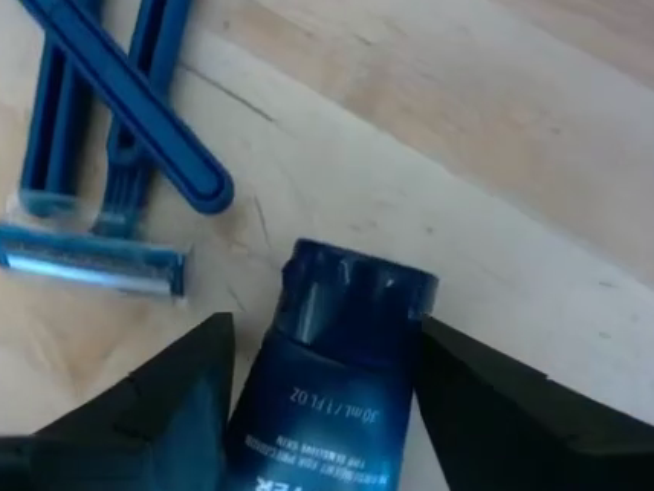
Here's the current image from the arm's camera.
### What's the camera depth reading for the point at <327, 103> (mm)? No need to be exact.
The point at <327, 103> sits about 115 mm away.

### Please tell me the depth of the point at <538, 152> as seen from the camera. Answer in mm. No need to be exact.
The camera is 117 mm from the point at <538, 152>.

### From where this photo was taken, how far away is the dark blue tube near <323, 383> (mm)? No need to be exact.
85 mm or so.

### From the point at <12, 282>, how far is the dark blue tube near <323, 383> (mm)? No need to be exact.
approx 73 mm

### What distance is the point at <529, 487> from the camera at (mm)? No need to be exact.
Somewhere near 67 mm.

### How far off is the point at <26, 182> from whoever took this picture (mm)? No need to be exact.
About 100 mm.

### Taking 50 mm as the threshold, is the point at <369, 289> beyond it from the camera? Return a boolean.
True

